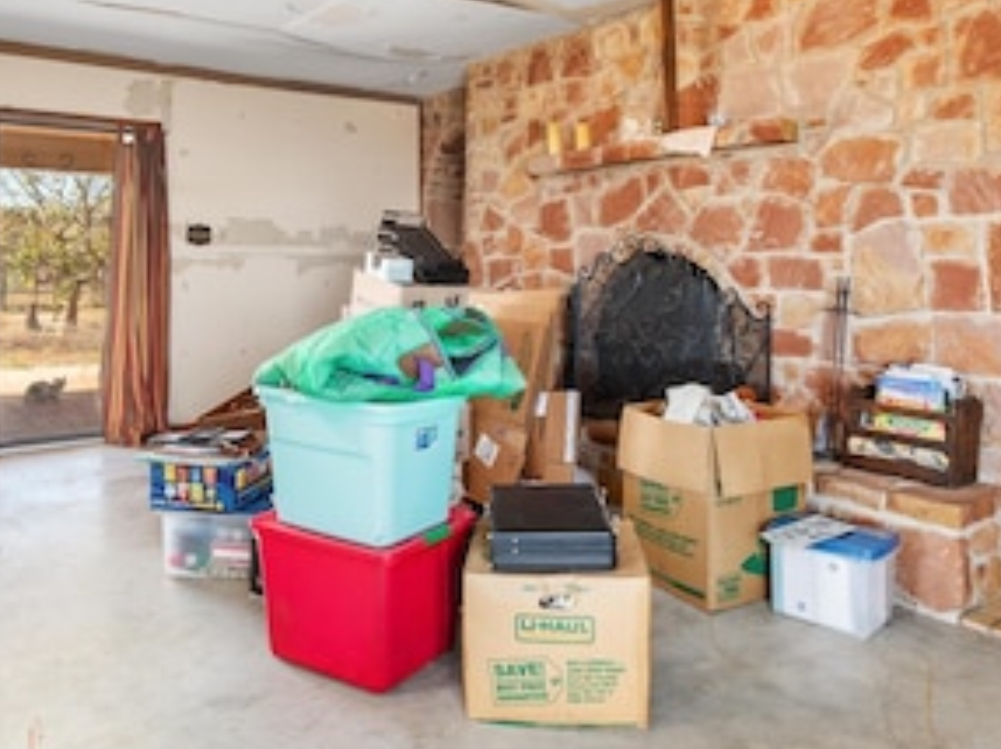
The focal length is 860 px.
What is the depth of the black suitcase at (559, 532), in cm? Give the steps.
Edges: (486, 531), (616, 532)
True size ≈ 35.6 cm
Size in pixels = √((616 - 486)² + (532 - 531)²) = 130 px
Depth = focal length · true size / size in pixels = 860 · 35.6 / 130 = 235.5 cm
